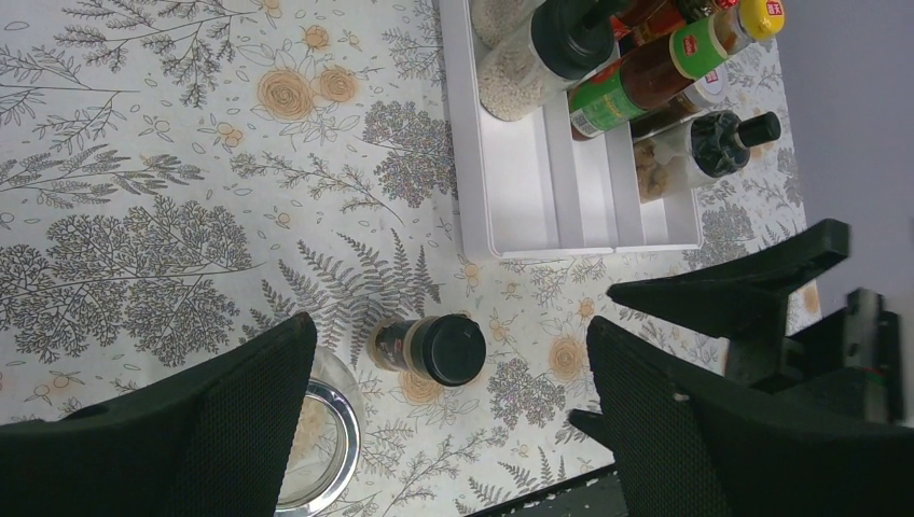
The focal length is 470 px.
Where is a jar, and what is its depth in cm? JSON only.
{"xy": [432, 347], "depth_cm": 25.8}
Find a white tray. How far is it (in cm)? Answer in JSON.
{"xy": [546, 187], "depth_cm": 44.3}
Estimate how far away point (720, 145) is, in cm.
40.2
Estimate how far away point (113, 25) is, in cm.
29.2
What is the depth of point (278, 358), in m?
0.12
